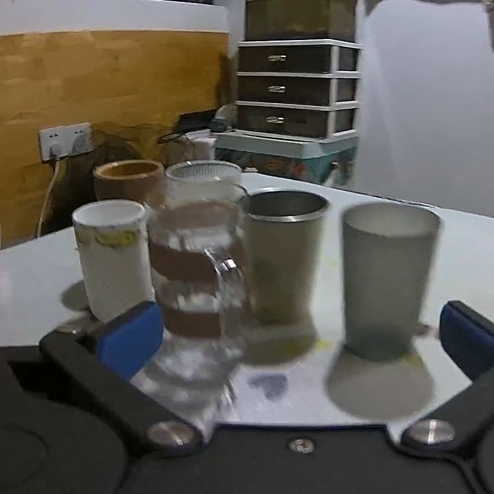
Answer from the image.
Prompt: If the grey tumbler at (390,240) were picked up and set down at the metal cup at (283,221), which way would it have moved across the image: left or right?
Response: Left

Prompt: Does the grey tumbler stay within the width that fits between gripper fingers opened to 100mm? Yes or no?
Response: Yes

